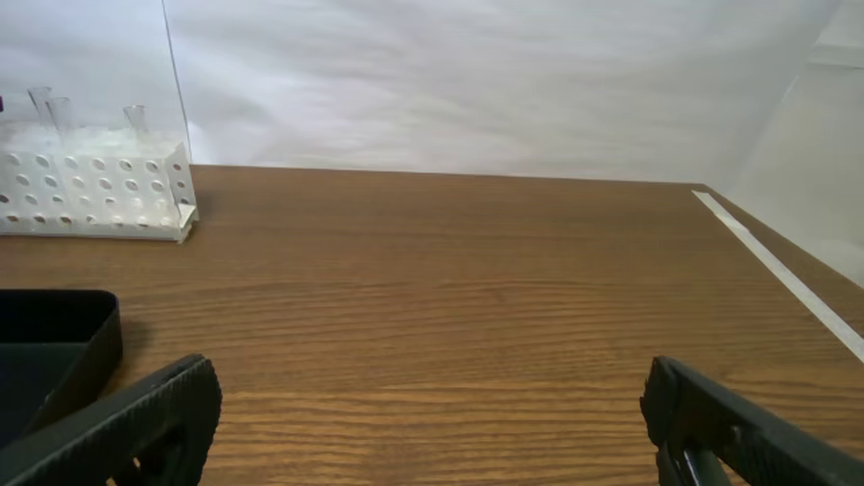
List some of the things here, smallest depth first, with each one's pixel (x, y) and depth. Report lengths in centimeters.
- black plastic bin: [60, 348]; 31.1 cm
- white test tube rack: [60, 193]; 40.3 cm
- clear glass test tube: [135, 115]; 48.5 cm

